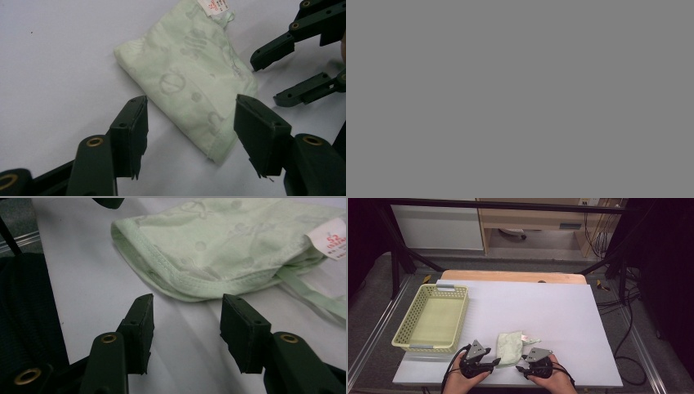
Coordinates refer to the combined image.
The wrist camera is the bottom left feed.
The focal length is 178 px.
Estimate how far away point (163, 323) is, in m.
0.114
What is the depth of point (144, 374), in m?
0.099
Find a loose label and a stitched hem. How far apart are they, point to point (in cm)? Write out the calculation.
Loose label: at (331, 238), depth ≈ 9.6 cm
Stitched hem: at (180, 284), depth ≈ 9.8 cm
Gap across the image ≈ 8.7 cm
Depth gap = 9.8 - 9.6 = 0.2 cm
Total distance = √(gap across the image² + depth gap²) = √(8.7² + 0.2²) = 8.7 cm
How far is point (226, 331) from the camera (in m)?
0.088
